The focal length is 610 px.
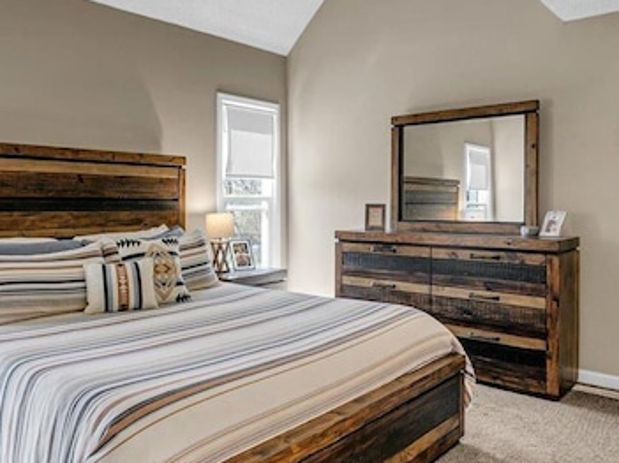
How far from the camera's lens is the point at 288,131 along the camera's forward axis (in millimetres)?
5654

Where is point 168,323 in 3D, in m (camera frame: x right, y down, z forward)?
(-0.65, 0.42, 2.78)

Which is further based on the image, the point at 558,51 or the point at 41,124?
the point at 558,51

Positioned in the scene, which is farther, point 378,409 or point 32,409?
point 378,409

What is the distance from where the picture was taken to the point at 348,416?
2337 mm

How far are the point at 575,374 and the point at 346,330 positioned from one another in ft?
7.36

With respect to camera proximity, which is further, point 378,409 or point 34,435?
point 378,409

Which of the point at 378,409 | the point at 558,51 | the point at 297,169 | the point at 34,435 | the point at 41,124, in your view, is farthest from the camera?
the point at 297,169

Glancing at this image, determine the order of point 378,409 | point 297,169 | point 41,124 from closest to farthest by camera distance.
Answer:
point 378,409 → point 41,124 → point 297,169

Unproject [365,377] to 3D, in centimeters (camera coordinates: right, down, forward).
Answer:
(21, 58, 258)

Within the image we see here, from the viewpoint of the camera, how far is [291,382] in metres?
2.23

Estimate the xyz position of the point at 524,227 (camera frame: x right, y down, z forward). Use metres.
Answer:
(1.39, -0.04, 4.34)

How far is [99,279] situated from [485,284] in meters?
2.45

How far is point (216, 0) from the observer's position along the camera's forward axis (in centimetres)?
454

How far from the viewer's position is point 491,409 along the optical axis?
3.82 metres

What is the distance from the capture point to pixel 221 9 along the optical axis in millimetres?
4650

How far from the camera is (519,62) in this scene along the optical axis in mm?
4467

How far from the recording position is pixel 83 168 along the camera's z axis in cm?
385

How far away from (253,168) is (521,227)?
7.08ft

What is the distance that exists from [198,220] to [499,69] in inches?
97.9

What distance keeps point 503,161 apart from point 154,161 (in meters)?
2.45

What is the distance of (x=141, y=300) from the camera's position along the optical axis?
3086 millimetres

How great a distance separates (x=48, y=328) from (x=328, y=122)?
11.1 feet
